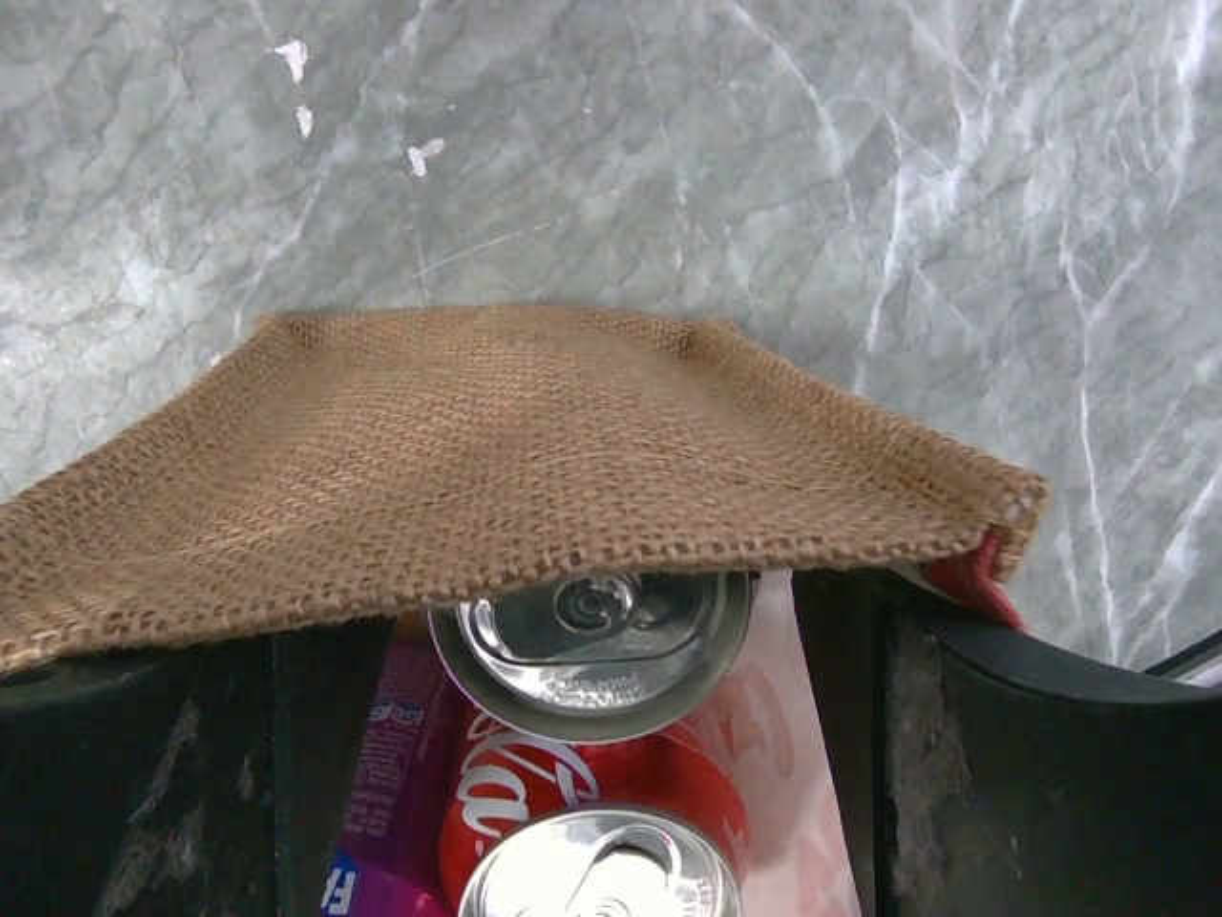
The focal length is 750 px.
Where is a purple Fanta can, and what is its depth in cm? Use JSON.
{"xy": [384, 870], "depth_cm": 15.3}
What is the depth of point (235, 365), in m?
0.178
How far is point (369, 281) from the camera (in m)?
0.219
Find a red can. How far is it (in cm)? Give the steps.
Location: (516, 778)
Endpoints: (450, 809), (731, 781)
Size in pixels = √((731 - 450)² + (809 - 781)²) = 282 px
Real size ≈ 5.7 cm
Depth = focal length × real size / size in pixels = 750 × 5.7 / 282 = 15.2 cm
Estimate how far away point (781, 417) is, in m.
0.144
